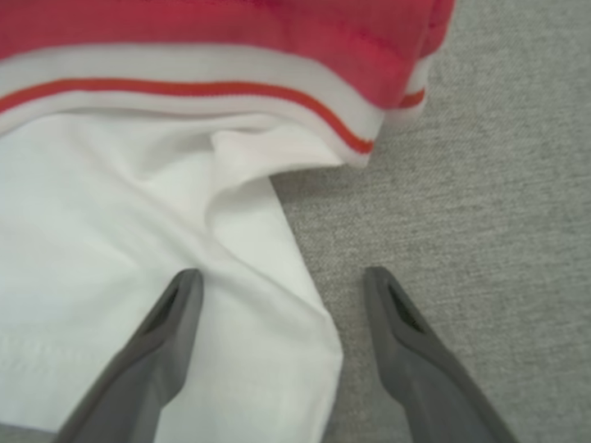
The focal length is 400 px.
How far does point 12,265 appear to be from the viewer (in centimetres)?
10.1

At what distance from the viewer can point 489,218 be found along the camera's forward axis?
10.9cm

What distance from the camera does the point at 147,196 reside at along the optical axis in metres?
0.11

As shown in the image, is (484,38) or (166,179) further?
(484,38)

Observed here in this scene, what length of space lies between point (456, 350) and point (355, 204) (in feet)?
0.14

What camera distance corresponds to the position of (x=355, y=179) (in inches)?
4.47

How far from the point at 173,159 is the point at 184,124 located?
10mm

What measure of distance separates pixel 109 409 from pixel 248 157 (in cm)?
6.7

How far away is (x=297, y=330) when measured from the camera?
9.7 cm

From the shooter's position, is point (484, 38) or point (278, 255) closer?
point (278, 255)

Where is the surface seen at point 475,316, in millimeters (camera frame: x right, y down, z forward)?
(43, 23, 100)

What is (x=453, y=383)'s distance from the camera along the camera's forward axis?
0.07 meters

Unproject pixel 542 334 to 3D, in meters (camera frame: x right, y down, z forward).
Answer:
(0.059, 0.027, 0.098)

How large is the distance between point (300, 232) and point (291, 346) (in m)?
0.03

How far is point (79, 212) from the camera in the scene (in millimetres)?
106

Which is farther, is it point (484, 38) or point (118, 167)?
point (484, 38)

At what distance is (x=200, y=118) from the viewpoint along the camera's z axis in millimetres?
110

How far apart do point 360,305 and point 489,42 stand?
92 millimetres

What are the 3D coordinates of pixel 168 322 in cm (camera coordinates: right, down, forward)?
(-2.6, 2.1, 8.1)

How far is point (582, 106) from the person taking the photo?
0.12 metres

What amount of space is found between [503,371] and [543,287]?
23mm
